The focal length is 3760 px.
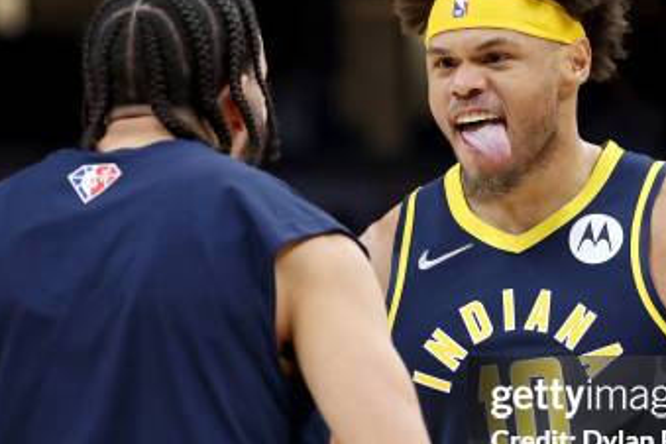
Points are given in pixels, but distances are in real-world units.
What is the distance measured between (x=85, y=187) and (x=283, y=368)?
44 centimetres

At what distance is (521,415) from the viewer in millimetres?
8582

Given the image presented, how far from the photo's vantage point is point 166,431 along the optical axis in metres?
5.83

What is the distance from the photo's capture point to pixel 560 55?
8.94 meters

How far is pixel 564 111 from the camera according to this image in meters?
9.00

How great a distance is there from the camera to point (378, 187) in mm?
33271

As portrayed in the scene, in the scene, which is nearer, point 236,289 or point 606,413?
point 236,289

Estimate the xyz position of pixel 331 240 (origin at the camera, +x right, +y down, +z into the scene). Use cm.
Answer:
(0, 3, 594)

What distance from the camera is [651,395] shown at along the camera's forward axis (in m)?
8.47

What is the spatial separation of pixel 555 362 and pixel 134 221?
2.76 metres

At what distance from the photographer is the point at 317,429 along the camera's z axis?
619 centimetres

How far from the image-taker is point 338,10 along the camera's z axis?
38.2 m

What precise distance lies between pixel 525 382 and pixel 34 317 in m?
2.81

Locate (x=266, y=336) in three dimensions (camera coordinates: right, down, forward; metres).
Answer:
(-0.10, 0.18, 5.91)

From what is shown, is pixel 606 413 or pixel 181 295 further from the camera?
pixel 606 413

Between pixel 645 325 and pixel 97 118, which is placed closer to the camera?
pixel 97 118

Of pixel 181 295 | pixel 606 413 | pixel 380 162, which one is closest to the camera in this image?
pixel 181 295

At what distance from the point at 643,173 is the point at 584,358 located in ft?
2.00

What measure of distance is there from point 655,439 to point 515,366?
39cm

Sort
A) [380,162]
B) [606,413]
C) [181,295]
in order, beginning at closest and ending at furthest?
[181,295]
[606,413]
[380,162]

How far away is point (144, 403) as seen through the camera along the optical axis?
585 centimetres

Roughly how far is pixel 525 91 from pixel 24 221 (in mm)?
2856

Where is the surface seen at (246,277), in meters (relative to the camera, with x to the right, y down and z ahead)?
(-0.14, 0.09, 5.89)
